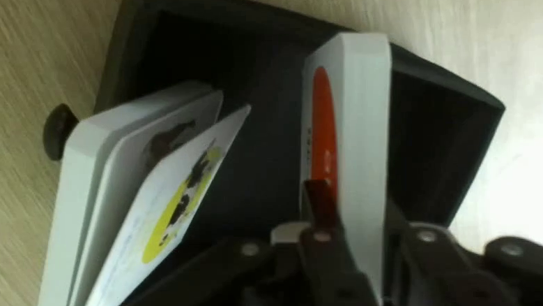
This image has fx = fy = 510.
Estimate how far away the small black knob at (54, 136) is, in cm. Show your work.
Actual span ≈ 2.5 cm
Opposite edges: (46, 154), (68, 107)
Span in pixels = √((68 - 46)² + (154 - 107)²) = 52 px
Distance = focal length × actual span / span in pixels = 510 × 2.5 / 52 = 24.5 cm
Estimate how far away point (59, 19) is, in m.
0.226
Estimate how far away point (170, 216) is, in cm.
21.6
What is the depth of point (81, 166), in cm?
15.6
